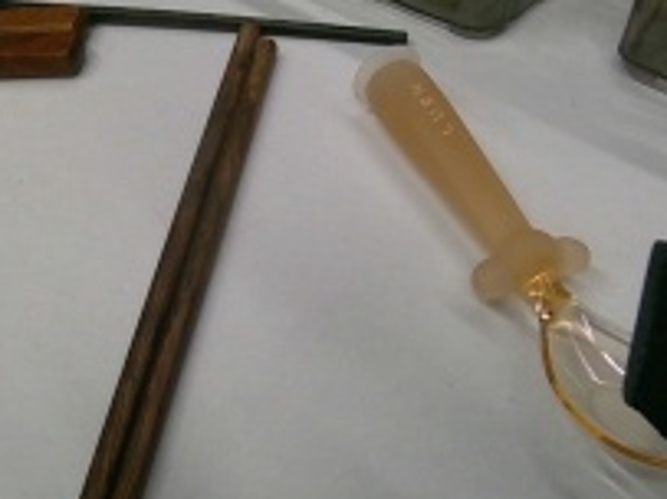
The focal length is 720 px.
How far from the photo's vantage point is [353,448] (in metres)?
0.147

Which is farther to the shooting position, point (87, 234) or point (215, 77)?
point (215, 77)

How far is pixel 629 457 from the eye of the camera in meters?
0.147

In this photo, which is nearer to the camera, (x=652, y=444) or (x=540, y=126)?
(x=652, y=444)

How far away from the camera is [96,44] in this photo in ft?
0.794

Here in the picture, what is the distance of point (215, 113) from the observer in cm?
20.9

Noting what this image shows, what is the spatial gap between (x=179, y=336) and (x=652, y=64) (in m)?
0.151

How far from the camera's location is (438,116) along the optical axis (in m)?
0.189

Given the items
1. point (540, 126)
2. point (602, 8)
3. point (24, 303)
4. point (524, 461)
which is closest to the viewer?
point (524, 461)

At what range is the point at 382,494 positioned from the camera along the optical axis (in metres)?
0.142

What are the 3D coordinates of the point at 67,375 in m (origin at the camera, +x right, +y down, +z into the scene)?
(-0.061, 0.029, 0.158)

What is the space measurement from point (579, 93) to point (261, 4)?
111 millimetres

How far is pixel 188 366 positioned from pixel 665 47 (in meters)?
0.154

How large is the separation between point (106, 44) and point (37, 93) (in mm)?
33

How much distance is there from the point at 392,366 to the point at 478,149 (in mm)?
61

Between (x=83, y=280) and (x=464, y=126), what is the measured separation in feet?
0.346

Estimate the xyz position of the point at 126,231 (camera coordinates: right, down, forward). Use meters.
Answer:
(-0.055, -0.005, 0.185)

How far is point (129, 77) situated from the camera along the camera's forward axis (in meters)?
0.228

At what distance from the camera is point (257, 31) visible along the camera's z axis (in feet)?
0.768

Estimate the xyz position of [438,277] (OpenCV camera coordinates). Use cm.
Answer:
(2.4, 0.6, 17.4)

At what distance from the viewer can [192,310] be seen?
167 mm

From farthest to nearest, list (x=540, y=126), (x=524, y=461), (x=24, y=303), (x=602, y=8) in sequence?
1. (x=602, y=8)
2. (x=540, y=126)
3. (x=24, y=303)
4. (x=524, y=461)
